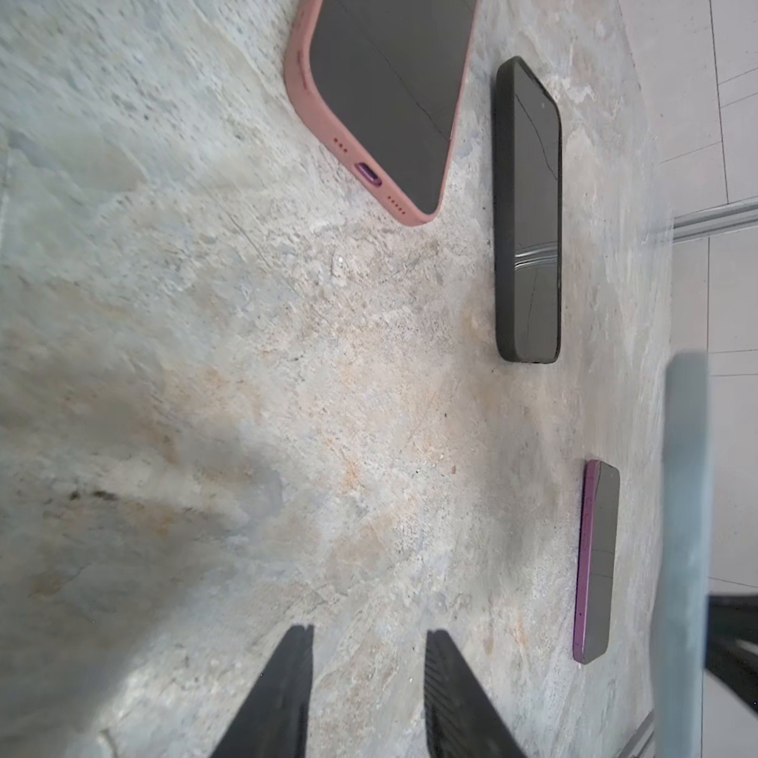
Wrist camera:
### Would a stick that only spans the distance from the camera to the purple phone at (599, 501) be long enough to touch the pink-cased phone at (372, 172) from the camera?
Yes

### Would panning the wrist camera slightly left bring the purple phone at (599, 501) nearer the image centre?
No

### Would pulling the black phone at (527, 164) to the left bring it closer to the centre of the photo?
Yes

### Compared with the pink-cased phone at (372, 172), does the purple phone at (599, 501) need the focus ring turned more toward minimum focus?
No

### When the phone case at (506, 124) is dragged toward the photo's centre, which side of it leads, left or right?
Left

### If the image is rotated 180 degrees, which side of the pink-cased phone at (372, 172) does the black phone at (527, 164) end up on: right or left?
Left

